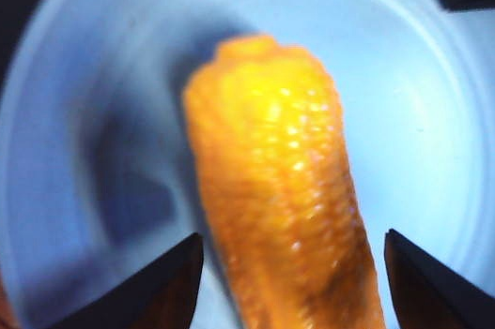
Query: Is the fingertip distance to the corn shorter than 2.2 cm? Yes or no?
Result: yes
